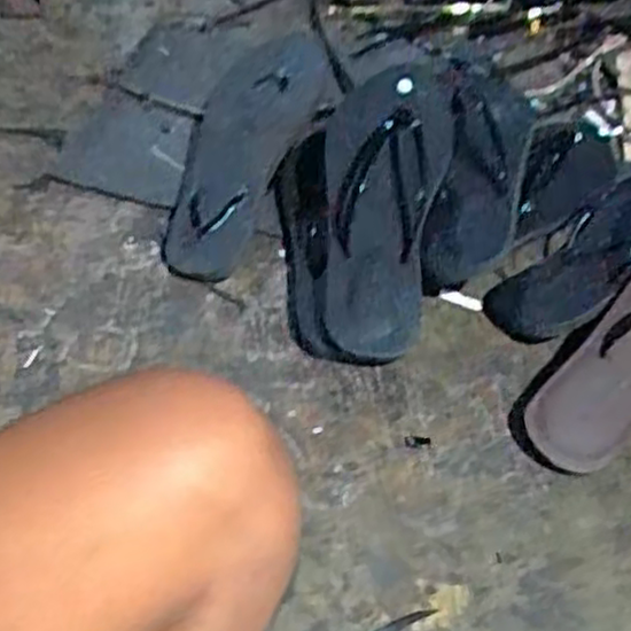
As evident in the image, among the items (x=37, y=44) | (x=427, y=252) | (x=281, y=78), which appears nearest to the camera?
(x=427, y=252)

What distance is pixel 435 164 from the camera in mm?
699

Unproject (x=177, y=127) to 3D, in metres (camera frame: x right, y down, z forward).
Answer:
(-0.134, -0.176, 0.809)

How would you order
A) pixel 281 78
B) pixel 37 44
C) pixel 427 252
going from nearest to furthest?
pixel 427 252 → pixel 281 78 → pixel 37 44

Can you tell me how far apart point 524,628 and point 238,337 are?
0.300 m

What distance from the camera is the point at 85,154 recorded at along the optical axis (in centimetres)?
79.3

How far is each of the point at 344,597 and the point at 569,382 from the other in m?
0.229

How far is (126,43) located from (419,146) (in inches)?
14.78

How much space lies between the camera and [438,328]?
671mm

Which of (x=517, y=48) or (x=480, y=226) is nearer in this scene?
(x=480, y=226)

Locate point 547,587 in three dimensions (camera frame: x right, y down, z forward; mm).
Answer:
(152, 180, 541)

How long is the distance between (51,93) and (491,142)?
444 millimetres

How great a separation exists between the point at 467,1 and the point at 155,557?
2.668 feet

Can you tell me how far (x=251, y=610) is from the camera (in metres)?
0.324

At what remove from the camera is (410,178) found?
69.1 centimetres

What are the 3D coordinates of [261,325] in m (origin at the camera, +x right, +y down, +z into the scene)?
(-0.045, 0.009, 0.664)

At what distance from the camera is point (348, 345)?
0.651m

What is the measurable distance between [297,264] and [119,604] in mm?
435

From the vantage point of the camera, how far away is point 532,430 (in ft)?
1.992

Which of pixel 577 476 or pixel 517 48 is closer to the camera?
pixel 577 476

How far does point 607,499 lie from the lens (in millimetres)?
588

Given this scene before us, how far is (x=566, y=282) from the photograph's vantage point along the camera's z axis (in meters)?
0.692

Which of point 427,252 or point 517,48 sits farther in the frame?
point 517,48
